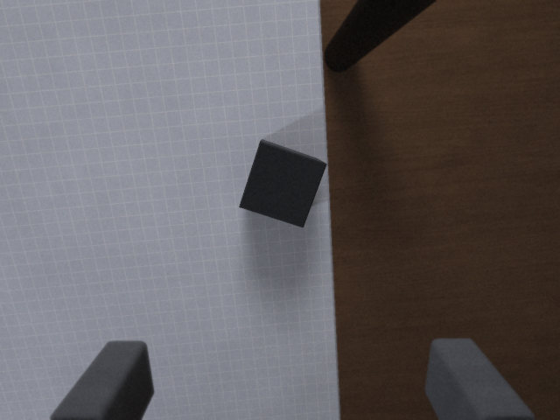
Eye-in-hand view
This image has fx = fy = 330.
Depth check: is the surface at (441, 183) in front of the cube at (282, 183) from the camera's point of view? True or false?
False
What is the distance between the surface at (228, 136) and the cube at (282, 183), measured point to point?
7.4cm
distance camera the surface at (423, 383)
120.9cm
